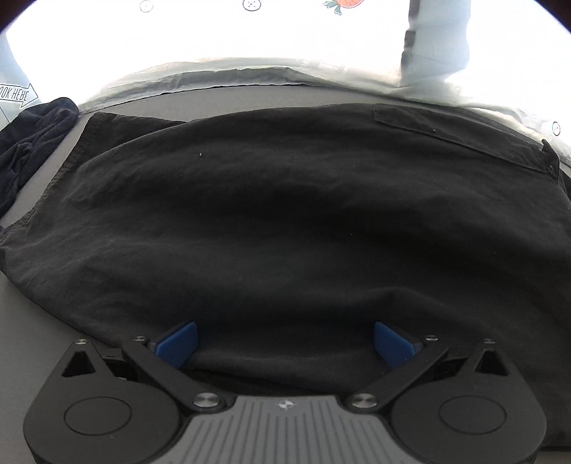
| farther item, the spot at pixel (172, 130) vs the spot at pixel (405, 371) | the spot at pixel (172, 130) |
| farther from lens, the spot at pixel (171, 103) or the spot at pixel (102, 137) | the spot at pixel (171, 103) |
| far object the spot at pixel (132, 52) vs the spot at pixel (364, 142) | the spot at pixel (132, 52) |
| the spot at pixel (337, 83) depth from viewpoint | 323mm |
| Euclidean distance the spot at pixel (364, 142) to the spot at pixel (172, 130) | 157mm |
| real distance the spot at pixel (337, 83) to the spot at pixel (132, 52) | 386mm |
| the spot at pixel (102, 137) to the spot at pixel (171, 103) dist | 139mm |
